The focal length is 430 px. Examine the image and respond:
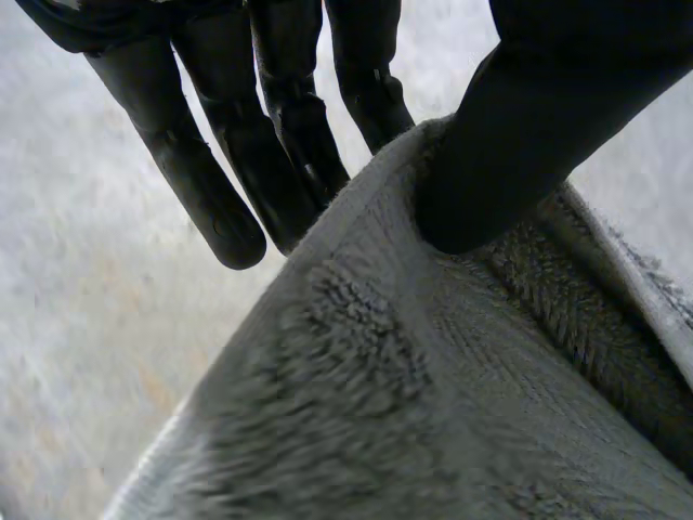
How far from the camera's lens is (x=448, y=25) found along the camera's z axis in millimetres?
715

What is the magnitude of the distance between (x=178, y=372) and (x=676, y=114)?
0.96 metres

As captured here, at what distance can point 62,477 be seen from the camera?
21.58 inches

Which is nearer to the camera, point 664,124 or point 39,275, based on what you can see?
point 39,275

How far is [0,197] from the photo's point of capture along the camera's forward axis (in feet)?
1.90

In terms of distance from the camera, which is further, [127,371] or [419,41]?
[419,41]

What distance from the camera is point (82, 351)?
56.9 cm

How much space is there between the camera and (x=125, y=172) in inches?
23.75

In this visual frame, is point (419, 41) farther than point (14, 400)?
Yes

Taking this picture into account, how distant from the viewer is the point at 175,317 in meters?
0.59

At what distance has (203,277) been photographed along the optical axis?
59.8 centimetres

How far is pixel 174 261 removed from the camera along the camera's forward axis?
1.957 feet

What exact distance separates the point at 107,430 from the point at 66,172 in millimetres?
361

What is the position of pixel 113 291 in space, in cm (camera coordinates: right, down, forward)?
(-32.4, 3.9, 58.3)

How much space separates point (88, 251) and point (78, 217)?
5.1 centimetres

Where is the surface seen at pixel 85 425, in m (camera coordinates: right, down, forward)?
(-0.348, 0.214, 0.559)

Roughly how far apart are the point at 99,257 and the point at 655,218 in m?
0.88

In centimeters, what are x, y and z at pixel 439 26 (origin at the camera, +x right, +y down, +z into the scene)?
(15.5, -40.1, 71.3)

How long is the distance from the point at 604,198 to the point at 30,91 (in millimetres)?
906

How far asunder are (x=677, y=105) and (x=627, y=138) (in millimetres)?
130

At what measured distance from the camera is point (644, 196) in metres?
0.72
